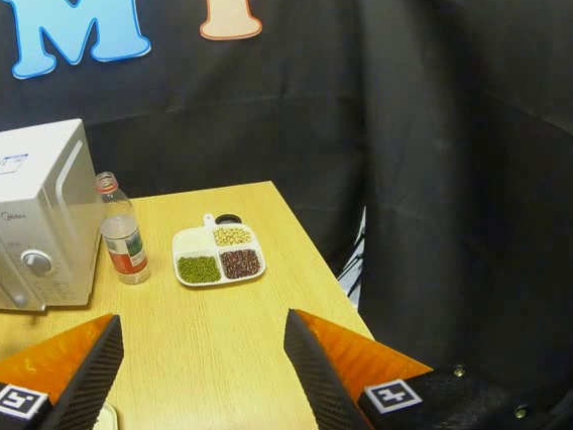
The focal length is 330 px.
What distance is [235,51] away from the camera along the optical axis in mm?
696

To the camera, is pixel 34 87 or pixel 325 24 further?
pixel 325 24

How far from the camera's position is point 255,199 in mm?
766

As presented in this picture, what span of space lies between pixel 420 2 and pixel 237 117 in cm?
58.2

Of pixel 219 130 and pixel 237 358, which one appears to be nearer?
pixel 237 358

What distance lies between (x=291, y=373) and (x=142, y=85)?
0.726m

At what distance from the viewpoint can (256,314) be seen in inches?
18.71

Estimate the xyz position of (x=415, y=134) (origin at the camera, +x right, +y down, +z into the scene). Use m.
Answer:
(0.316, -0.201, 0.709)

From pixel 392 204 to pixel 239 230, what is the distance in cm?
42.3

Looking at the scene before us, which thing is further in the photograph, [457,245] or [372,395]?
[457,245]

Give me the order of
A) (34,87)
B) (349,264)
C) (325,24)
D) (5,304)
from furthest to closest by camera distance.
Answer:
(349,264) > (325,24) > (34,87) > (5,304)

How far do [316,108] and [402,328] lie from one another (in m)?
0.778

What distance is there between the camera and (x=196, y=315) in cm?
46.0

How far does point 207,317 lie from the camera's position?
460 mm

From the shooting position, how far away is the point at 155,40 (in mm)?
600

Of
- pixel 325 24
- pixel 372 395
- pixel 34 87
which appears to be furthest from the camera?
pixel 325 24

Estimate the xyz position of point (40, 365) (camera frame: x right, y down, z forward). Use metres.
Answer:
(-0.079, 0.064, 0.077)

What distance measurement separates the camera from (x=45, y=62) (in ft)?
1.656

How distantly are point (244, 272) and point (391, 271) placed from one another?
1.676 ft

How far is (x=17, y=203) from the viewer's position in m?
0.278

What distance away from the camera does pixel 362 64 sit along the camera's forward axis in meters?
0.753

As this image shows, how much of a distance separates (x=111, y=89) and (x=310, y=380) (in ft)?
2.502

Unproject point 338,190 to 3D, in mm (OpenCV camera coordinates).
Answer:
(171, -87, 1043)
